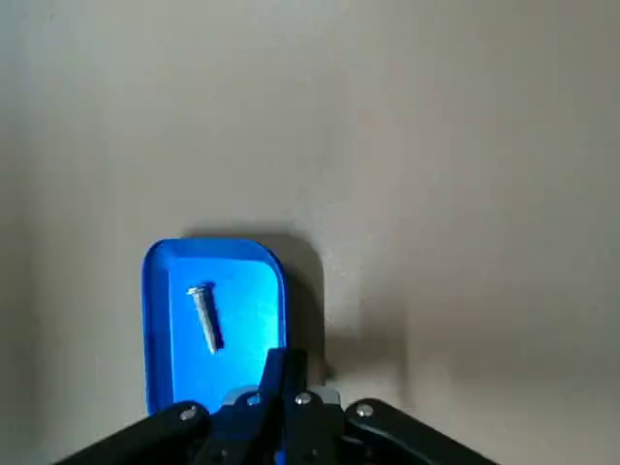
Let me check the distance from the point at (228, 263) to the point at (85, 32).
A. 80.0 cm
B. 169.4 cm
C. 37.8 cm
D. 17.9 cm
D
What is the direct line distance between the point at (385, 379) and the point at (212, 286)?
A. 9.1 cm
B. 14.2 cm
A
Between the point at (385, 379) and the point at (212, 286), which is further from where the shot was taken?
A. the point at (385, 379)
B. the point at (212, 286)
B
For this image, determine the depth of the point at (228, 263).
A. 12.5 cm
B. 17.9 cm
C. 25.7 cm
B
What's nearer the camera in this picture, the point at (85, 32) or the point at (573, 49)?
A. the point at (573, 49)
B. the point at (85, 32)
A
